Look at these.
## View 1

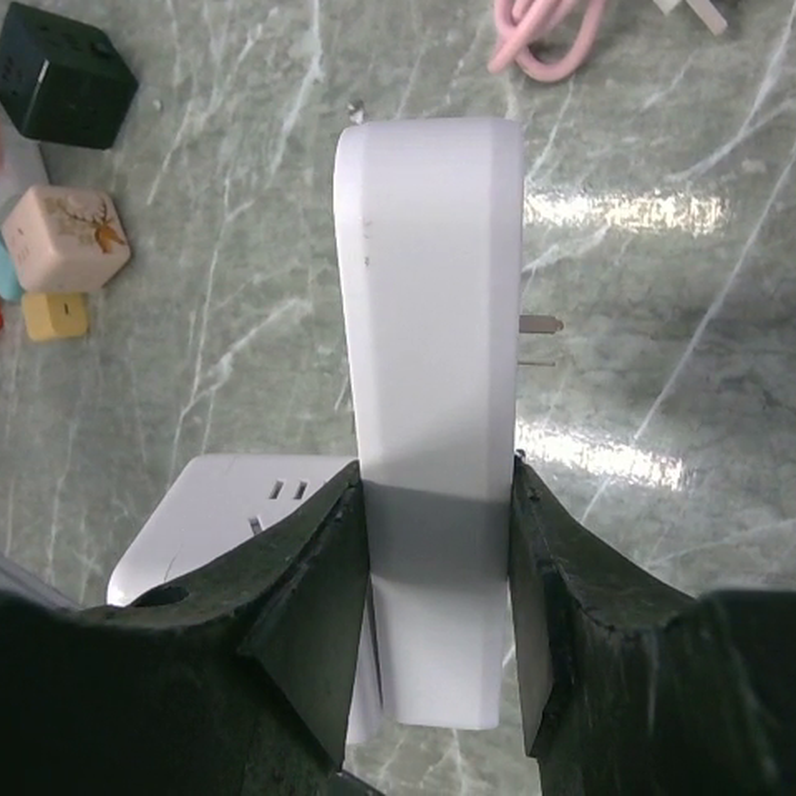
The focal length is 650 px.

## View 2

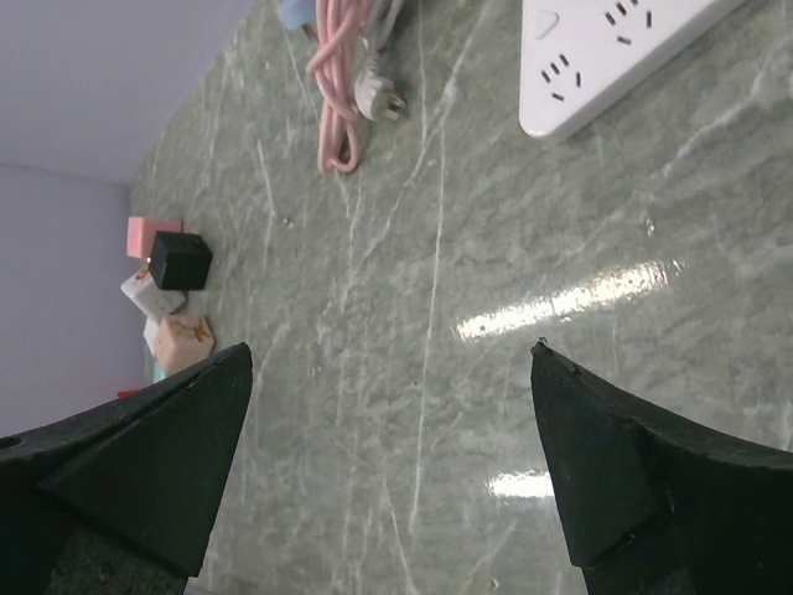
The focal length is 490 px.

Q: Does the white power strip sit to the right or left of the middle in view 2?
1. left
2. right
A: 2
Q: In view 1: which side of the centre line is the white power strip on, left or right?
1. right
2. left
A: 2
